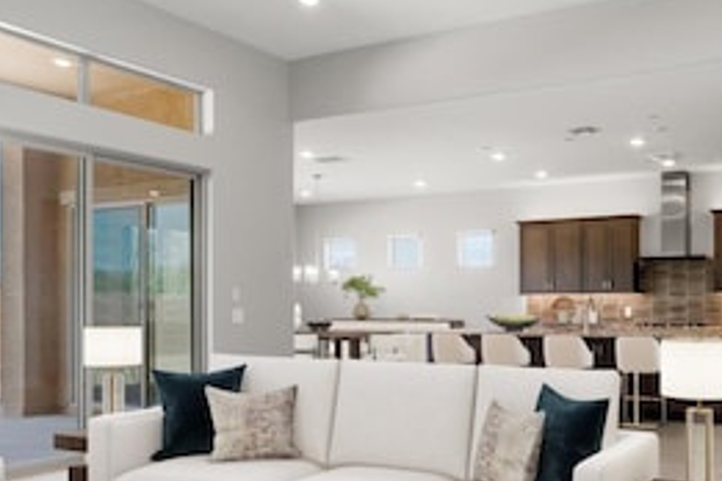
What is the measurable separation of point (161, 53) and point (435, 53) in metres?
2.18

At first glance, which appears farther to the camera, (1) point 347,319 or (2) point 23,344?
(1) point 347,319

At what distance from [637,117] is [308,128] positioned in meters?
3.36

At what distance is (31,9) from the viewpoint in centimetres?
598

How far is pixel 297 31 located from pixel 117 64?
1505 mm

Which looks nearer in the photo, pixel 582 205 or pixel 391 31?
pixel 391 31

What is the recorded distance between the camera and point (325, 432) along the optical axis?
4016 millimetres

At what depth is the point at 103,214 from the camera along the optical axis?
6.66 m

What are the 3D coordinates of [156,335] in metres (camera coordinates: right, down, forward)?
(-1.64, 0.80, 7.14)

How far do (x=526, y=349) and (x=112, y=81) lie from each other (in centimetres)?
466

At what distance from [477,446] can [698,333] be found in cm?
681

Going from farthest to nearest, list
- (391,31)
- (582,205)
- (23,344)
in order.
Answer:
(582,205), (391,31), (23,344)

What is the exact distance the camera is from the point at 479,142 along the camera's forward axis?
9.87m

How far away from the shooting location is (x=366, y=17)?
700cm

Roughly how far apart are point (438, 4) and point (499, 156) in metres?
4.36

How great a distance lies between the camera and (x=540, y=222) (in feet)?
42.4

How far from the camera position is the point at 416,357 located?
28.4 feet

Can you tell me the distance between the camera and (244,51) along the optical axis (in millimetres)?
7704

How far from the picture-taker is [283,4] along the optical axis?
6.73 metres

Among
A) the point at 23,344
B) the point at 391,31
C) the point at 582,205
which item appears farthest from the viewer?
the point at 582,205

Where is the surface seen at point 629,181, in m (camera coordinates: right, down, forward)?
(3.90, -0.84, 12.28)

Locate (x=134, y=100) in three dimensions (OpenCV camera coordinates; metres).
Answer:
(-1.70, -1.04, 6.86)
